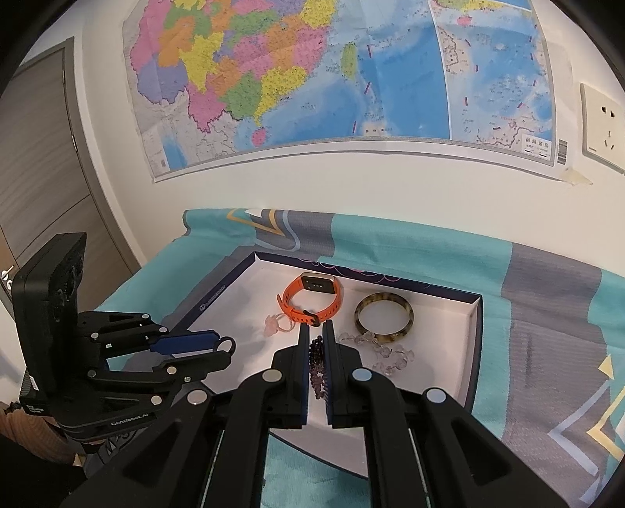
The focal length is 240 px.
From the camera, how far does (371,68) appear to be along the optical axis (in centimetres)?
19.5

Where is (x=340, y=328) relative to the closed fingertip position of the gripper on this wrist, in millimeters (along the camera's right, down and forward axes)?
(27, 23, 111)

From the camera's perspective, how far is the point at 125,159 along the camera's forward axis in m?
0.644

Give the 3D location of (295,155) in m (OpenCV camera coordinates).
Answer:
(-0.027, -0.171, 0.326)

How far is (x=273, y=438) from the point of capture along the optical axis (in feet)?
0.531

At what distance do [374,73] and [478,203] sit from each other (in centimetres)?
19.6

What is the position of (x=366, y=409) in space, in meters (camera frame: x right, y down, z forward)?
(0.017, 0.044, 0.065)

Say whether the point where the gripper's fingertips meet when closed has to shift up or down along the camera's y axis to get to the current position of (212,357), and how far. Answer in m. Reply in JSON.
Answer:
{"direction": "down", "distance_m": 0.028}

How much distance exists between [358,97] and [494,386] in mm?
335

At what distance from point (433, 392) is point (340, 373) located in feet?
0.111

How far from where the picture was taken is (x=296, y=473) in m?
0.135

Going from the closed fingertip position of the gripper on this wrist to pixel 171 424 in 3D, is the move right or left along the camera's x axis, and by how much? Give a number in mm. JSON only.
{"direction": "left", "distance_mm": 41}

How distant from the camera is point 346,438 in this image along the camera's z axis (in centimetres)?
15.3

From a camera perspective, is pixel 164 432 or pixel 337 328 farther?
pixel 337 328

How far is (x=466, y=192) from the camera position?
0.232m

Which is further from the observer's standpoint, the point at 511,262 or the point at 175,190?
the point at 175,190

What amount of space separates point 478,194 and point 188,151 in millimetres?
553

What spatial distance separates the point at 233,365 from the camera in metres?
0.227

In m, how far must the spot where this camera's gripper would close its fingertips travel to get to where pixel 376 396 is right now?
0.068

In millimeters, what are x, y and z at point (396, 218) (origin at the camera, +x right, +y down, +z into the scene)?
(112, -70, 306)

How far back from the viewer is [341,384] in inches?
2.93

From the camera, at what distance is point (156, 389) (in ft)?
0.372

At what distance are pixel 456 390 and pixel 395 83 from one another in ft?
1.032

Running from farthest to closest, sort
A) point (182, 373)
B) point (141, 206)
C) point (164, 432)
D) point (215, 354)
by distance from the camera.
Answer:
point (141, 206), point (215, 354), point (182, 373), point (164, 432)

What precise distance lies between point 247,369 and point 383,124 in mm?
310

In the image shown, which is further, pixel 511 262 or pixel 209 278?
pixel 209 278

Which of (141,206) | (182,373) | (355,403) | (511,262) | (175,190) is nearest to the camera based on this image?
(355,403)
